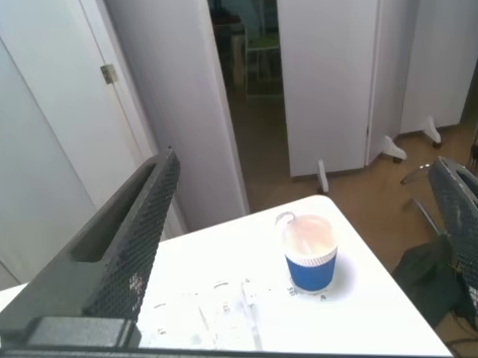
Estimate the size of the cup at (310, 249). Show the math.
Physical span ≈ 10.0 cm
Endpoints: (301, 216), (322, 288)
Span in the image = sqrt((322 - 301)^2 + (288 - 216)^2) = 75 px
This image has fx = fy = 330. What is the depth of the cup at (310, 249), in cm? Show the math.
Distance = focal length * physical span / span in the image = 330 * 10.0 / 75 = 44.0 cm
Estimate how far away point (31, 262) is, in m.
1.305
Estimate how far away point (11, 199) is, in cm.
114.8
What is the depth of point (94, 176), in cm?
113.6
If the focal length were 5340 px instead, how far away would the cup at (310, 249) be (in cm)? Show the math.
Distance = focal length * physical span / span in the image = 5340 * 10.0 / 75 = 712.0 cm
